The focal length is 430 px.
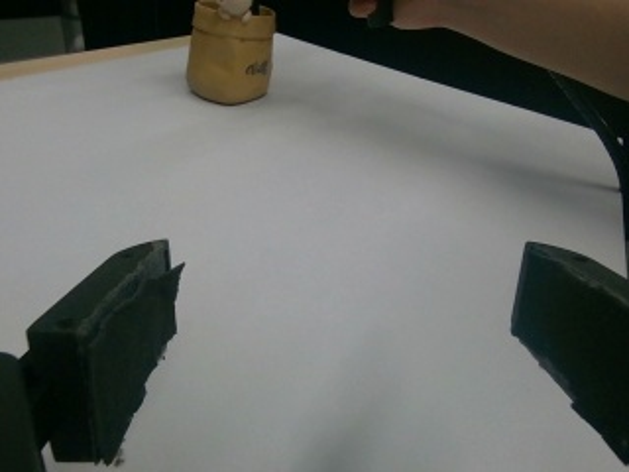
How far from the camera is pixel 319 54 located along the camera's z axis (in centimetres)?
58.5

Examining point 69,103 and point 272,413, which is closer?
point 272,413

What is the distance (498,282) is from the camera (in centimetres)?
25.9

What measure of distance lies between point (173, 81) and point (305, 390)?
35.5 cm

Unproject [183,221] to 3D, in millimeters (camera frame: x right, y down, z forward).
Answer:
(-78, -9, 253)

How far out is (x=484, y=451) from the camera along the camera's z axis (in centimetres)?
17.0

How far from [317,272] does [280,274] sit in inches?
0.83

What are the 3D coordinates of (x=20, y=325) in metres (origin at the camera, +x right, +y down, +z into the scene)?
(-0.125, 0.038, 0.177)

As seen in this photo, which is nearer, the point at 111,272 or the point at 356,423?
the point at 111,272

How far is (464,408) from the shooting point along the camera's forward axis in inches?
7.26

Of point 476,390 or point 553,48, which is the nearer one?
point 476,390

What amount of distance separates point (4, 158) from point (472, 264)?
308mm

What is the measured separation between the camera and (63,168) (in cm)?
27.4

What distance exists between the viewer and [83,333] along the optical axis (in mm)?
63

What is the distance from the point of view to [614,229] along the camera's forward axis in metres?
0.34

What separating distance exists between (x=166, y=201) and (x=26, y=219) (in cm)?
7.5

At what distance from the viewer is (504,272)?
26.7 centimetres
